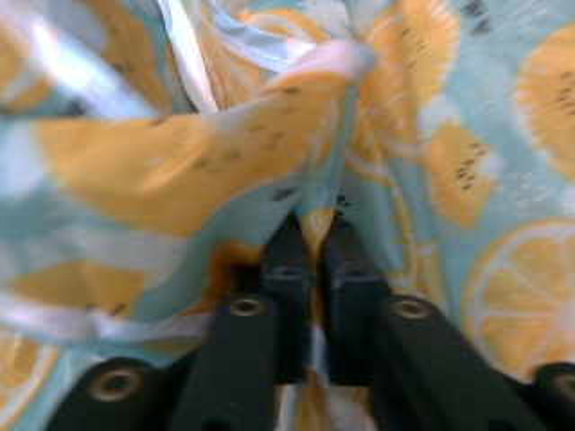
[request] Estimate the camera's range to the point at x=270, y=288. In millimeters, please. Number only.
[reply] 77
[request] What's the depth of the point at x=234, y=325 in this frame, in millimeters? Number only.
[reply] 65
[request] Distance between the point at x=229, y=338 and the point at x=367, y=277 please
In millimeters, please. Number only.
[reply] 29
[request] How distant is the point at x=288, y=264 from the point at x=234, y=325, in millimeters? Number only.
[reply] 20
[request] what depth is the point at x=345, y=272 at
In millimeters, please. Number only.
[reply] 78
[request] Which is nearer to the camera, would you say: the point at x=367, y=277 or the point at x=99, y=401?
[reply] point at x=99, y=401
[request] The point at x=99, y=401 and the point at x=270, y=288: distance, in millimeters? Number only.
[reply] 36
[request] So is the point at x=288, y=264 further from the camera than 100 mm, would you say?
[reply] No.
